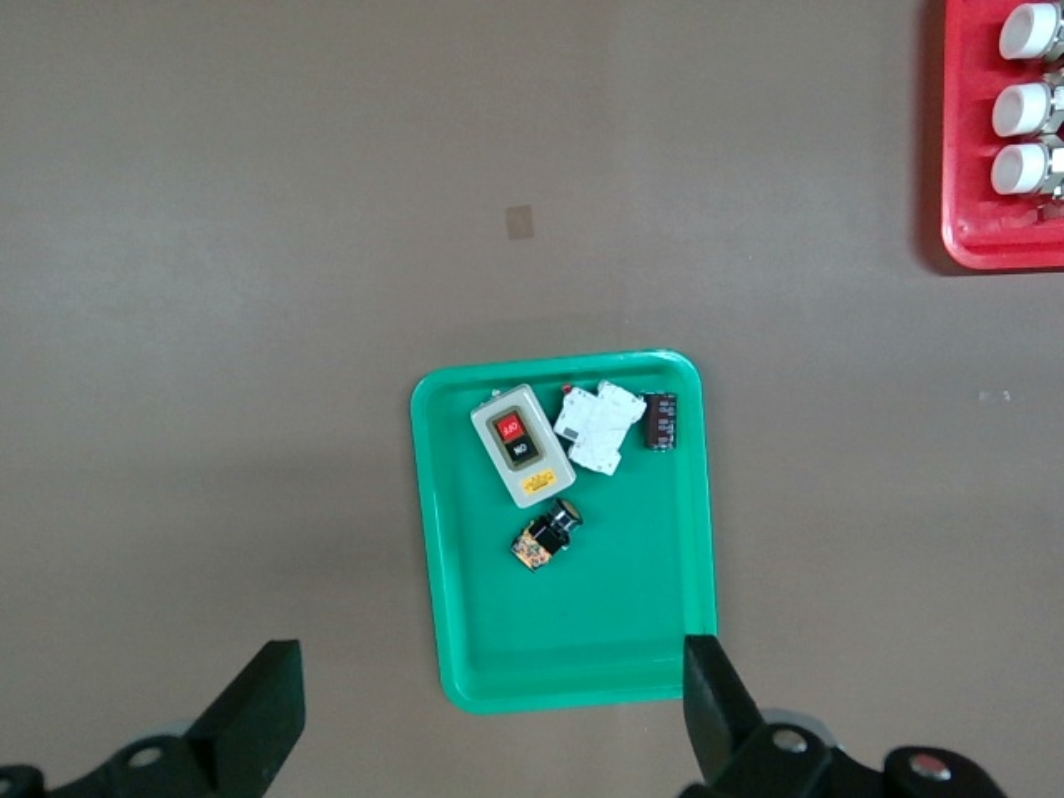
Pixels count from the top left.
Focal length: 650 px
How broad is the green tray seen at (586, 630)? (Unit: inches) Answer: 10.5 in
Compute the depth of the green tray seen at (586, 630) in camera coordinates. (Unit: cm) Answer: 63.3 cm
